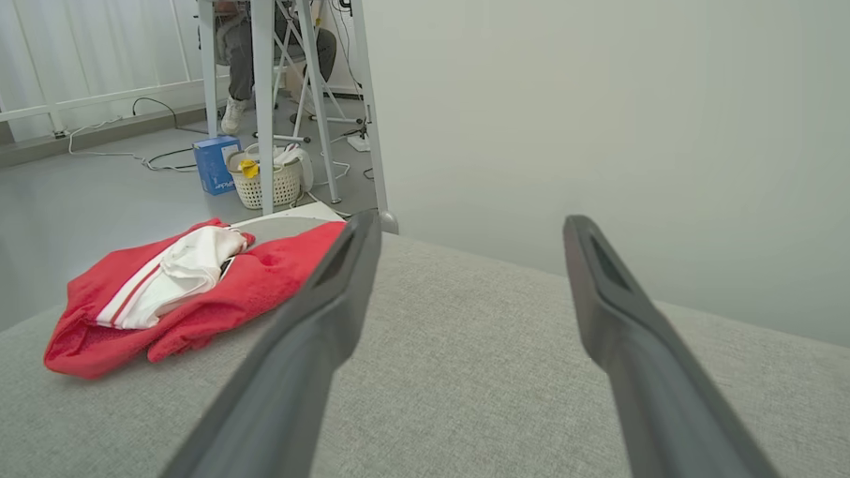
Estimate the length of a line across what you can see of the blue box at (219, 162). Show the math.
Physical span ≈ 18.4 cm
Opposite edges: (213, 138), (227, 191)
Apparent span = √((227 - 213)² + (191 - 138)²) = 55 px
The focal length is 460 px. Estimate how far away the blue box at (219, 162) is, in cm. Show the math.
Depth = focal length × physical span / apparent span = 460 × 18.4 / 55 = 153.9 cm
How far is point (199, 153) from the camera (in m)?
1.534
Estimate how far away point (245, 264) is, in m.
0.380
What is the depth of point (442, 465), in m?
0.245
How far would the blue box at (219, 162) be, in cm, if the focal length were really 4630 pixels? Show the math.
Depth = focal length × physical span / apparent span = 4630 × 18.4 / 55 = 1548.9 cm
